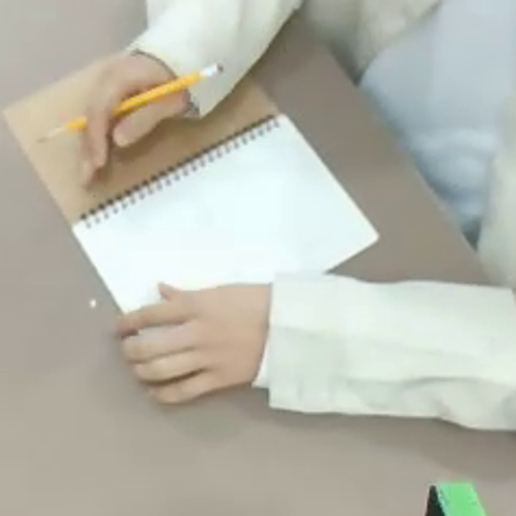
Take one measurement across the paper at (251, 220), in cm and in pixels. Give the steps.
Actual size ≈ 20.6 cm
Edges: (112, 294), (332, 177)
Size in the image = sqrt((332 - 112)^2 + (294 - 177)^2) = 249 px
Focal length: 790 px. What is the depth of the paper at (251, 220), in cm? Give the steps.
Depth = focal length * actual size / size in the image = 790 * 20.6 / 249 = 65.4 cm
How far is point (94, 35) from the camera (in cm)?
68.8
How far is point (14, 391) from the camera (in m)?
0.573
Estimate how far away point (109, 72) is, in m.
0.590
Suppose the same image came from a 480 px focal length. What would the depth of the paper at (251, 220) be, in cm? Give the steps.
Depth = focal length * actual size / size in the image = 480 * 20.6 / 249 = 39.7 cm
